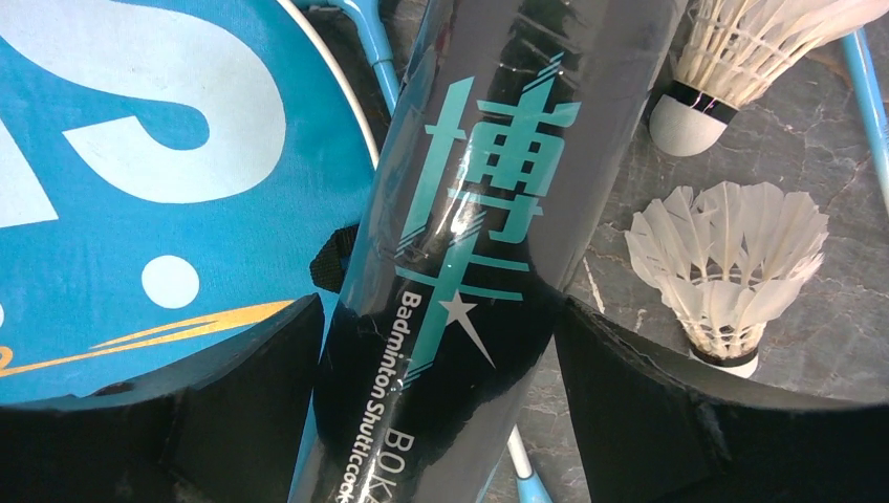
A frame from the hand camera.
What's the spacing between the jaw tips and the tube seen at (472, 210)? about 2 inches
